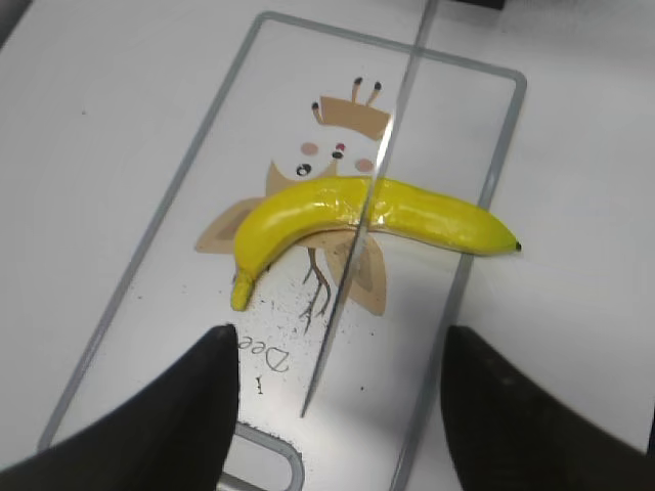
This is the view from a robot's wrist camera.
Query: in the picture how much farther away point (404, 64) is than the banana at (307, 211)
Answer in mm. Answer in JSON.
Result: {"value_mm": 63}
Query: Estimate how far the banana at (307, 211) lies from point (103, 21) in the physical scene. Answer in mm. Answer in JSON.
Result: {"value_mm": 260}
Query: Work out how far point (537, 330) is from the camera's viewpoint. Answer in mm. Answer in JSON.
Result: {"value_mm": 321}
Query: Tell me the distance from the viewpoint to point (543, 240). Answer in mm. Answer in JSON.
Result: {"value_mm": 338}
